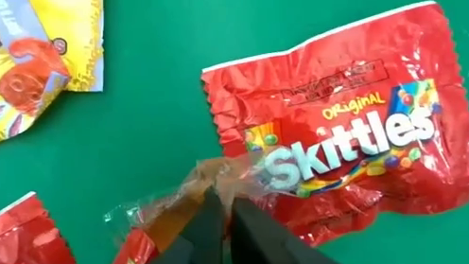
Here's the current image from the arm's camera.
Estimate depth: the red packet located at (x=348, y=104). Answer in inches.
4.1
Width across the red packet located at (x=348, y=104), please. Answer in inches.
2.8
